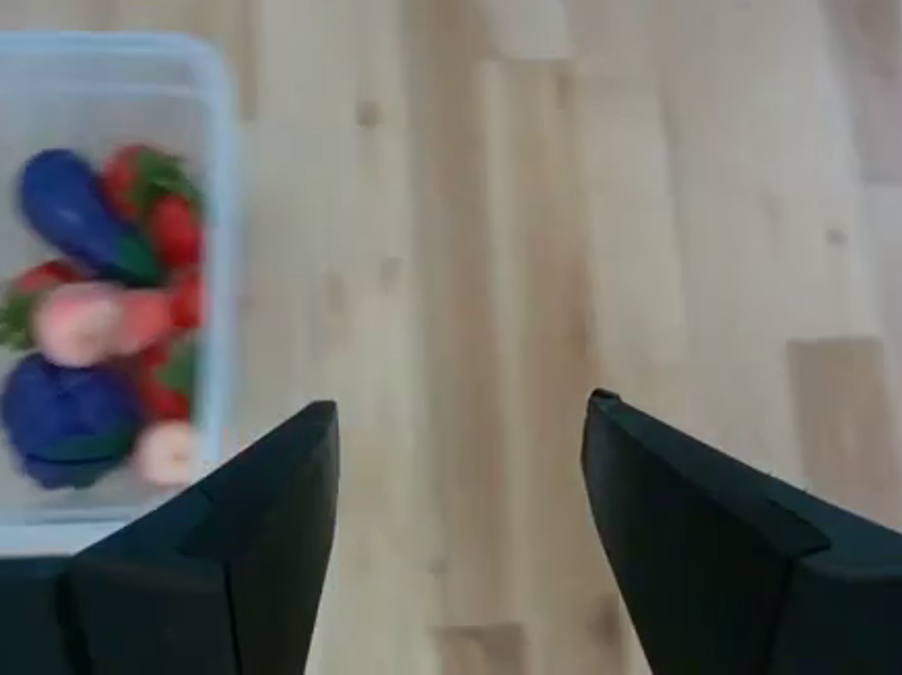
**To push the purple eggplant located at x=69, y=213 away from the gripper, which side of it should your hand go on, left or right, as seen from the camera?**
right

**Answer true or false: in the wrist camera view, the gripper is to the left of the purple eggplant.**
false

